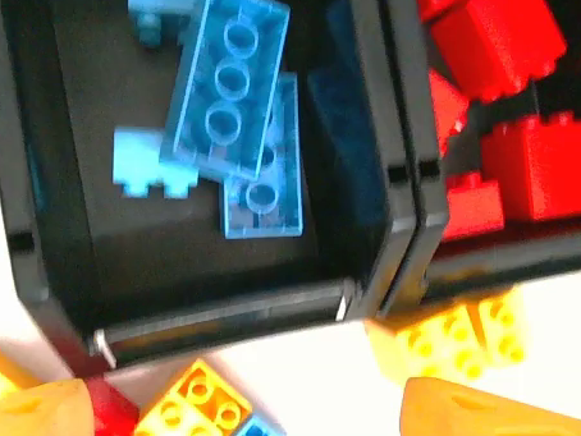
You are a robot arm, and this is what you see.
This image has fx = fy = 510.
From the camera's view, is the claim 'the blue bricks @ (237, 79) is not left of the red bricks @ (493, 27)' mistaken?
yes
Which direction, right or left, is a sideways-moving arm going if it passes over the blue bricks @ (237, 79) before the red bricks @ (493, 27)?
right
